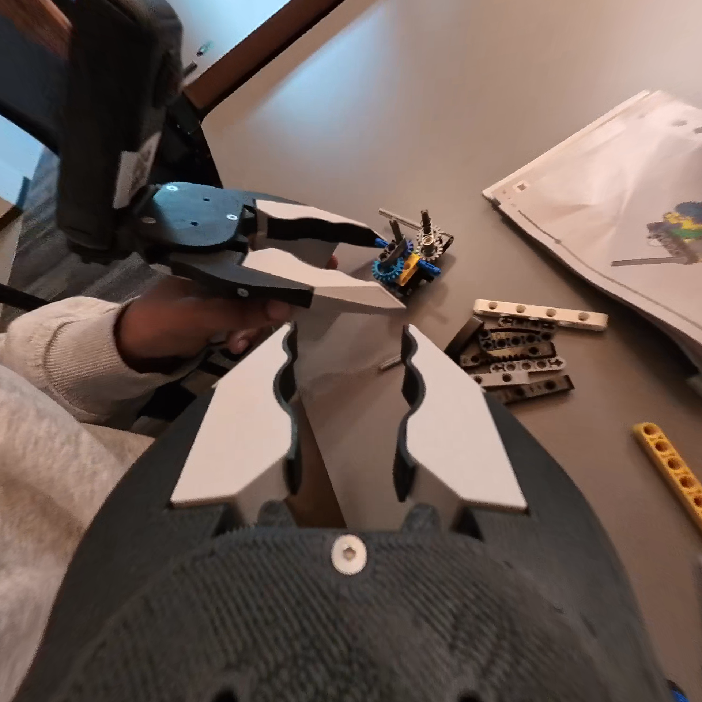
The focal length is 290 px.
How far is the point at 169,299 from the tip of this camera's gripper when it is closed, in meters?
0.127

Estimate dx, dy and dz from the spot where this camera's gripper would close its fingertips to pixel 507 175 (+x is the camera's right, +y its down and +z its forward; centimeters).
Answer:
(12.2, -12.2, 7.6)

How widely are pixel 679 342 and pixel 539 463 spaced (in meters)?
0.137

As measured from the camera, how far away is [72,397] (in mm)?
223

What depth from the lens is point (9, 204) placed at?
8.954 feet

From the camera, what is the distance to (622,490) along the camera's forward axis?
0.476 feet

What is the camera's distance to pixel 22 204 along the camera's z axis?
9.392ft

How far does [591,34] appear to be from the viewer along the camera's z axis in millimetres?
244

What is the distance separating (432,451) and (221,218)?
17.1 cm

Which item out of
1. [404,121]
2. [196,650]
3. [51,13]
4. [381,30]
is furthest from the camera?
[51,13]

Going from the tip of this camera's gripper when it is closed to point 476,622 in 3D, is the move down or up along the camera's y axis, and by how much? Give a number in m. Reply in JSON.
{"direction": "down", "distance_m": 0.054}

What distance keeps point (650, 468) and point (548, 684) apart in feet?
0.531

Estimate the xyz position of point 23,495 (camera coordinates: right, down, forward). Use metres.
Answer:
(-0.175, 0.077, 0.158)

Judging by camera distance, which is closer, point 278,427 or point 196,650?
point 196,650

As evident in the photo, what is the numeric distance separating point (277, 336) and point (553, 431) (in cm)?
15.7

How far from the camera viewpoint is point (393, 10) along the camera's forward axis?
1.197 ft

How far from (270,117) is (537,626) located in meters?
0.507

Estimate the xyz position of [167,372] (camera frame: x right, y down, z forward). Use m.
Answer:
(-0.145, 0.017, 0.232)

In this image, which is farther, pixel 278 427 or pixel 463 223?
pixel 463 223

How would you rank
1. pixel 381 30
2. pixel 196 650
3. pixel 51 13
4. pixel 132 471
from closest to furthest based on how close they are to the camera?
pixel 196 650 → pixel 132 471 → pixel 381 30 → pixel 51 13

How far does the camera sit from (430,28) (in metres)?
0.326

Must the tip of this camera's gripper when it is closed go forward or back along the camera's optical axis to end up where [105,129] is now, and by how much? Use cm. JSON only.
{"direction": "back", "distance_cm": 3.2}

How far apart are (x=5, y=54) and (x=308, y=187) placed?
943mm

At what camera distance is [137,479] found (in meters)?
0.065

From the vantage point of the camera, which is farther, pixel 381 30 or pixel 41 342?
pixel 381 30

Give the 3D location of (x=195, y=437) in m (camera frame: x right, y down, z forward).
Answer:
(-0.040, 0.022, 0.075)

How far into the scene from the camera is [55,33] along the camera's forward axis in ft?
3.337
